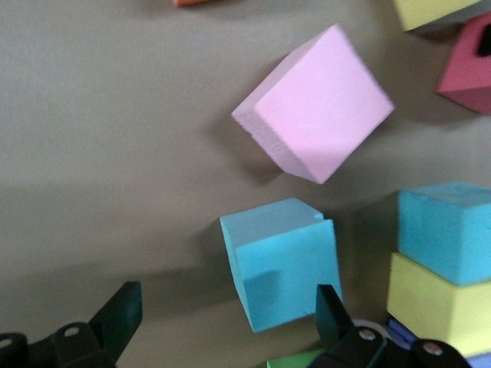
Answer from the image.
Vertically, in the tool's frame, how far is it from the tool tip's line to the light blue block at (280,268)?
1.2 centimeters up
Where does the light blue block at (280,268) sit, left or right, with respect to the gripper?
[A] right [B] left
[A]
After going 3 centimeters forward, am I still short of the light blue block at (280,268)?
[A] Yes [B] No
[B]
